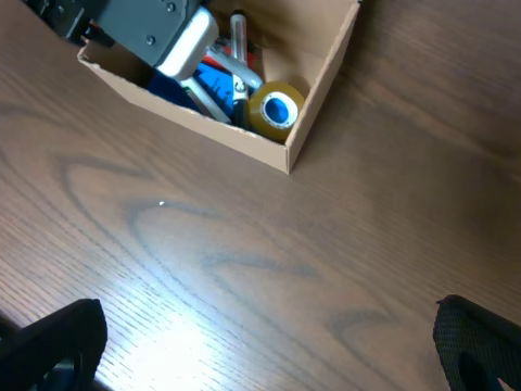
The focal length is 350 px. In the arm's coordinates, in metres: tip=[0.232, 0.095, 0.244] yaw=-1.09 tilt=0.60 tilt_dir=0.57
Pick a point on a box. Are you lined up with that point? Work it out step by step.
Box: pixel (299, 30)
Spot straight below the gripper: (282, 273)
Error right in the image: about 0.017 m
Error up in the image: about 0.237 m
Image right, in the arm's axes = (cos(yaw), sin(yaw)) = (cos(-1.09), sin(-1.09)) = (0.462, -0.887)
Image up, in the arm's axes = (-sin(yaw), cos(yaw)) = (0.887, 0.462)
Move = error right * image right + error up * image up = 0.017 * (0.462, -0.887) + 0.237 * (0.887, 0.462) = (0.218, 0.094) m
Target = tip + move = (0.232, 0.095) + (0.218, 0.094) = (0.450, 0.189) m
Distance to move = sqrt(0.218^2 + 0.094^2) = 0.237 m
Lined up (within 0.02 m)? 0.237 >= 0.02, so no
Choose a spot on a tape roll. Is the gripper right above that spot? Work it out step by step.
Tape roll: pixel (277, 101)
Spot straight below the gripper: (282, 273)
Error right in the image: about -0.004 m
Error up in the image: about 0.161 m
Image right, in the arm's axes = (cos(yaw), sin(yaw)) = (cos(-1.09), sin(-1.09)) = (0.462, -0.887)
Image up, in the arm's axes = (-sin(yaw), cos(yaw)) = (0.887, 0.462)
Move = error right * image right + error up * image up = -0.004 * (0.462, -0.887) + 0.161 * (0.887, 0.462) = (0.141, 0.078) m
Target = tip + move = (0.232, 0.095) + (0.141, 0.078) = (0.373, 0.173) m
Distance to move = sqrt(0.141^2 + 0.078^2) = 0.161 m
Lined up (within 0.02 m)? 0.161 >= 0.02, so no
